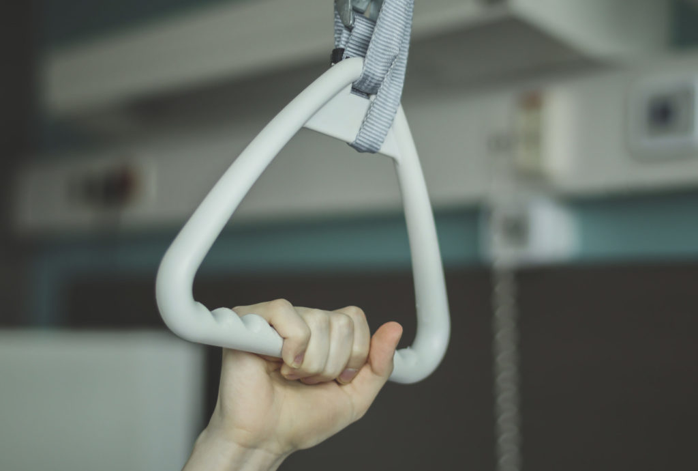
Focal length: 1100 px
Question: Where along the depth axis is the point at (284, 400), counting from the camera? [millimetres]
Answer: 857 mm

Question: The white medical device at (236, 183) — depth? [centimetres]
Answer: 66.9 cm

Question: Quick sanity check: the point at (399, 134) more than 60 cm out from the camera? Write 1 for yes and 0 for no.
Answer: 1

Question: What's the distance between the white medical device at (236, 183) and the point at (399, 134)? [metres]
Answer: 0.160 m

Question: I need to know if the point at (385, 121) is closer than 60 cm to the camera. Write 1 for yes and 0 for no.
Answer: 0

